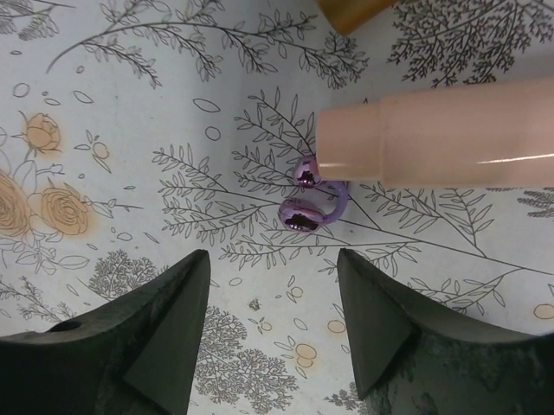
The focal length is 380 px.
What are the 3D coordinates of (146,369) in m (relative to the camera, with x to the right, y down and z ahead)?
(-0.027, 0.034, 0.078)

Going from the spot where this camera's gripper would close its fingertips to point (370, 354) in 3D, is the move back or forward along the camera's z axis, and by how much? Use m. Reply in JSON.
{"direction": "back", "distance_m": 0.050}

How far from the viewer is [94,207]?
0.18 metres

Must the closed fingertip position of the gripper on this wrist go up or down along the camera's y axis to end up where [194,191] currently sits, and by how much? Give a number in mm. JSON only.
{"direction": "up", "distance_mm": 27}

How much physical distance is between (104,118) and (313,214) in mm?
99

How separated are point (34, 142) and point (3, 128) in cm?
1.6

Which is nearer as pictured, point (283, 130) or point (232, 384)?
point (283, 130)

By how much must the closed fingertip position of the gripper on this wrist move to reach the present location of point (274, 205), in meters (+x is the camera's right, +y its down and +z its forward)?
(0.001, -0.021, 0.012)

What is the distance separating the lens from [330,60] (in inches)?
5.22

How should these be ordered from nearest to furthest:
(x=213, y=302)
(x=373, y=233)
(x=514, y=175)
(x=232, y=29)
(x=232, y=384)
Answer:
1. (x=514, y=175)
2. (x=232, y=29)
3. (x=373, y=233)
4. (x=213, y=302)
5. (x=232, y=384)

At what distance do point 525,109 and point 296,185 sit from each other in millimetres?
82

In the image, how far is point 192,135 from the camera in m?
0.15

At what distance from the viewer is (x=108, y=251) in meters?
0.19

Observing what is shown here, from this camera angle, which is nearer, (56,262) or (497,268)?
(497,268)

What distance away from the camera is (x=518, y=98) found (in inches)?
4.04

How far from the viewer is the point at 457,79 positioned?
0.415ft

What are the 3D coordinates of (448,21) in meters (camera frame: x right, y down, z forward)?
(0.055, -0.060, 0.120)

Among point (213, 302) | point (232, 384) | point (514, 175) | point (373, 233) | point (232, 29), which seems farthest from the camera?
point (232, 384)

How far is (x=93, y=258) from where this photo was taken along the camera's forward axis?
19.7cm

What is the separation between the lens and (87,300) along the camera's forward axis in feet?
0.69

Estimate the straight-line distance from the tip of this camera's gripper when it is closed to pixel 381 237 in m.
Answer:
0.05

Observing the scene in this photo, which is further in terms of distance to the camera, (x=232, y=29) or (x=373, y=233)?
(x=373, y=233)

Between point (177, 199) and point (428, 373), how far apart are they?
0.436 feet

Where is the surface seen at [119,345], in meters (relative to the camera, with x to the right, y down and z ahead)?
(-0.027, 0.024, 0.065)

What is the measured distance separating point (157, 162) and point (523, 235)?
15.2cm

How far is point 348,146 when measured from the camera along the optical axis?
117 mm

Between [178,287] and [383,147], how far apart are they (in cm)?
7.2
